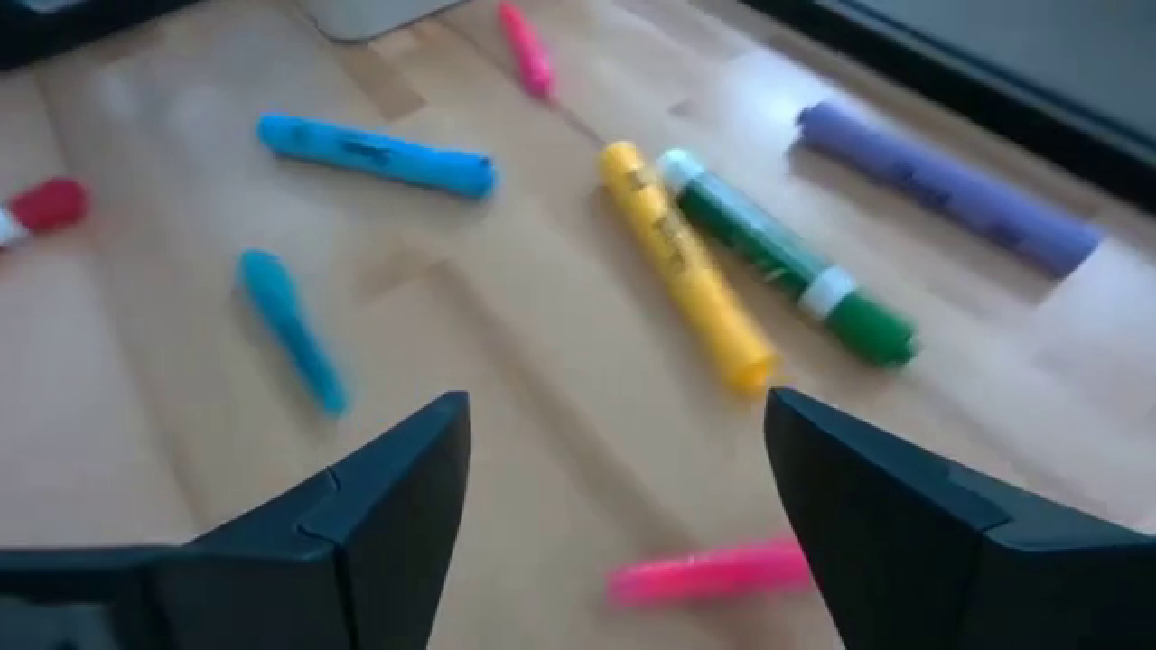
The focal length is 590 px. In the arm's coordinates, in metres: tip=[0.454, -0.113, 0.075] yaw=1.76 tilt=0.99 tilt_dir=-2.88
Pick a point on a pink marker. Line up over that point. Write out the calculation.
Pink marker: at (708, 573)
Spot straight below the gripper: (642, 545)
Gap right in the image: about 0.018 m
Gap up in the image: about -0.009 m
Image right, in the arm's axes = (cos(yaw), sin(yaw)) = (cos(1.76), sin(1.76)) = (-0.188, 0.982)
Image up, in the arm's axes = (-sin(yaw), cos(yaw)) = (-0.982, -0.188)
Move = gap right * image right + gap up * image up = 0.018 * (-0.188, 0.982) + (-0.009) * (-0.982, -0.188) = (0.005, 0.019) m
Goal = tip + move = (0.454, -0.113) + (0.005, 0.019) = (0.459, -0.094) m
Distance to move = sqrt(0.005^2 + 0.019^2) = 0.01965 m
Lined up before moving (within 0.02 m)? 0.01965 < 0.02, so yes
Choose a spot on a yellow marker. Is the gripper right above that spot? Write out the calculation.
Yellow marker: at (685, 271)
Spot straight below the gripper: (642, 545)
Gap right in the image: about 0.021 m
Gap up in the image: about 0.091 m
Image right, in the arm's axes = (cos(yaw), sin(yaw)) = (cos(1.76), sin(1.76)) = (-0.188, 0.982)
Image up, in the arm's axes = (-sin(yaw), cos(yaw)) = (-0.982, -0.188)
Move = gap right * image right + gap up * image up = 0.021 * (-0.188, 0.982) + 0.091 * (-0.982, -0.188) = (-0.093, 0.004) m
Goal = tip + move = (0.454, -0.113) + (-0.093, 0.004) = (0.361, -0.109) m
Distance to move = sqrt((-0.093)^2 + 0.004^2) = 0.093 m
Lined up (within 0.02 m)? 0.093 >= 0.02, so no
